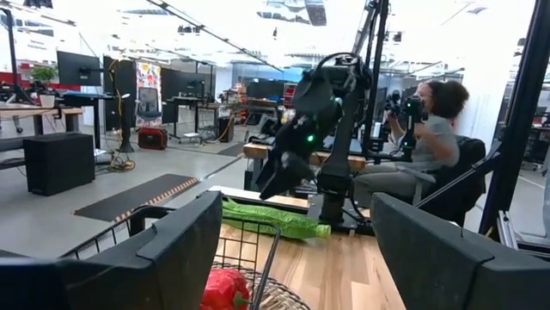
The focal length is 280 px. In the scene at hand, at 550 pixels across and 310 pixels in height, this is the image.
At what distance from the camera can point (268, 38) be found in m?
5.158

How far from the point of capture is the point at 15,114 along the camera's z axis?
291.6cm

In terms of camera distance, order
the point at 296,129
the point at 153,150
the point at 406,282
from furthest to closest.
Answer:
the point at 153,150, the point at 296,129, the point at 406,282

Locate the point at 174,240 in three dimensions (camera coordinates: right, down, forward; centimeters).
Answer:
(-2.5, 2.0, 6.6)

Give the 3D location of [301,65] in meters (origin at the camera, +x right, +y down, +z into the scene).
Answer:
(0.456, -1.731, 5.233)

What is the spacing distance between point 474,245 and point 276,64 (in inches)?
216.92

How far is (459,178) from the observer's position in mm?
637

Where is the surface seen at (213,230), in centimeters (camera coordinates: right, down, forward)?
(-2.1, 2.4, 9.3)

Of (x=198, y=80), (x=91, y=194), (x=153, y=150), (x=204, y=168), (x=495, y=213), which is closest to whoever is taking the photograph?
(x=495, y=213)

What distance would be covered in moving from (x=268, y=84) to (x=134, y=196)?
3405mm

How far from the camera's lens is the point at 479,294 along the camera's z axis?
57 mm

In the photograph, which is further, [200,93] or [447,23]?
[200,93]

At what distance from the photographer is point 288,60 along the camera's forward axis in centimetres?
521.7

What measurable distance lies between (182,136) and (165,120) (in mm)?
441

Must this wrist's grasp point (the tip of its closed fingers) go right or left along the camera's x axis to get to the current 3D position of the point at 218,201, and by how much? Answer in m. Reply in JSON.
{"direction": "left", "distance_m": 0.031}

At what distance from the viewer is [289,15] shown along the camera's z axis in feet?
16.174

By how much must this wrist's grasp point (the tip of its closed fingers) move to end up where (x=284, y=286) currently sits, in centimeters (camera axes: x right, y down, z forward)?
(0.3, 19.4, 34.9)

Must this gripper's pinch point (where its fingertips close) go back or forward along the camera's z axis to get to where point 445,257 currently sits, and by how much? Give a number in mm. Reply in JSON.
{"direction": "back", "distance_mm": 43}

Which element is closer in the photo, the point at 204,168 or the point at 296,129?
the point at 296,129

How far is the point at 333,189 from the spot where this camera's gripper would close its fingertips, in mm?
593

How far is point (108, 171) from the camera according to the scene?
3635mm

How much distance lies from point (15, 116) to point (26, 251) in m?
1.877

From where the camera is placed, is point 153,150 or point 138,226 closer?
point 138,226

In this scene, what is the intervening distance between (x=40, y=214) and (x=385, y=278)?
2.912 meters

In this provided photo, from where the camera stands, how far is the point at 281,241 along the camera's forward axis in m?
0.625

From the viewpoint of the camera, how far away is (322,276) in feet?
1.682

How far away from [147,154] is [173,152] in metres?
0.435
